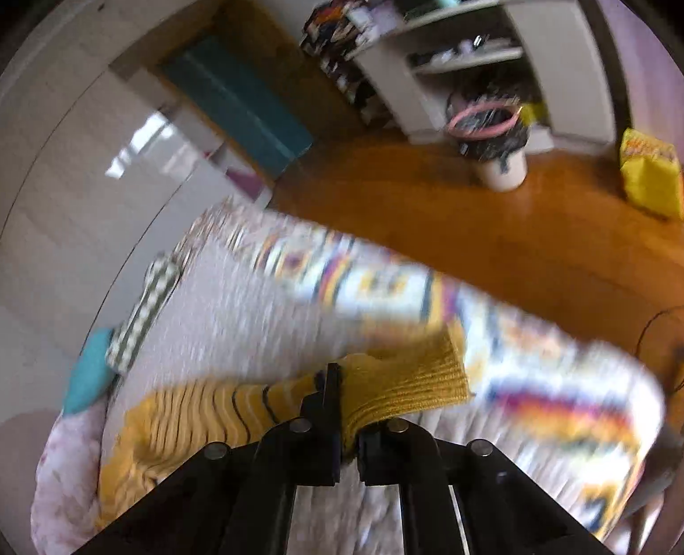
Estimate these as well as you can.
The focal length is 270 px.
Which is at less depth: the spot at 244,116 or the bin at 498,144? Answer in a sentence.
The bin at 498,144 is closer to the camera.
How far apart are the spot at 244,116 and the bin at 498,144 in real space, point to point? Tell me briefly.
About 2.78 m apart.
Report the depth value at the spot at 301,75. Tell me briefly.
About 1.99 m from the camera.
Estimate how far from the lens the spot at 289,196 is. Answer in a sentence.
The camera is 2.33 m from the spot at 289,196.
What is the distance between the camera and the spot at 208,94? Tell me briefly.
Approximately 2.22 m.
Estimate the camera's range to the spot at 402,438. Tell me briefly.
Roughly 0.07 m from the viewpoint.
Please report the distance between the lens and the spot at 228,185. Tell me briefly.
Looks like 2.02 m.
